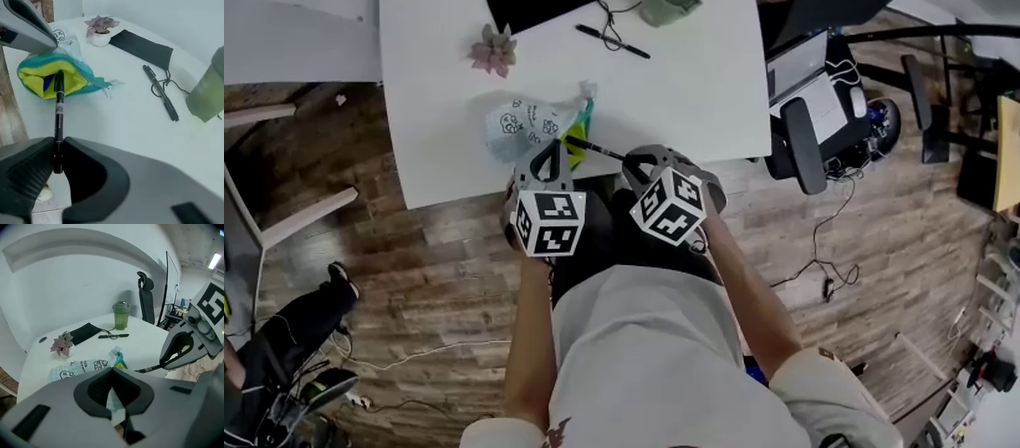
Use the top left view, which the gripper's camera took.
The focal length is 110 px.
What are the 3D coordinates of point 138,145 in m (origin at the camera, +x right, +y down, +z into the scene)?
(0.040, 0.049, 0.188)

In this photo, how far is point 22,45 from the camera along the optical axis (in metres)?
0.082

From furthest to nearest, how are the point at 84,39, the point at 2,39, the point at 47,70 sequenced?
1. the point at 84,39
2. the point at 47,70
3. the point at 2,39

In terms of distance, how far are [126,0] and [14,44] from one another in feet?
2.246

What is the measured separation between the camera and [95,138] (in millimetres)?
172

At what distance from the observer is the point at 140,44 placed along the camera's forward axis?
0.356 metres

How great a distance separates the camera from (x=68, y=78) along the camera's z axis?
0.521 feet

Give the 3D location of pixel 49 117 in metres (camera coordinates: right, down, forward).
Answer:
(-0.093, 0.013, 0.160)

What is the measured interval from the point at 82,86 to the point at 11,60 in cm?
20.9

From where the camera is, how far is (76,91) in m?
0.191

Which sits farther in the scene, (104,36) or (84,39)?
(84,39)

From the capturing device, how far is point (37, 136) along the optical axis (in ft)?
0.461

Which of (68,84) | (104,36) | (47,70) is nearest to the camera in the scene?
(47,70)

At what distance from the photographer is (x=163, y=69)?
0.315 m

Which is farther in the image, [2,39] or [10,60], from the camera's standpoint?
[10,60]

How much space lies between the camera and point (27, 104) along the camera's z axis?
15.5 cm

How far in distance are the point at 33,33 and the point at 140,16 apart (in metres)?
0.630

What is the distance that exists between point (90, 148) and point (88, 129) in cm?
8.6

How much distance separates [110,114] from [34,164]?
142 mm

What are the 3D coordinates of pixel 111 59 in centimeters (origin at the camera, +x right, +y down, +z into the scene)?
(0.5, -13.0, 28.2)

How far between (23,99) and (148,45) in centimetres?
40.4

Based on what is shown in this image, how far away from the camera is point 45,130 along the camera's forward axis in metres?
0.149
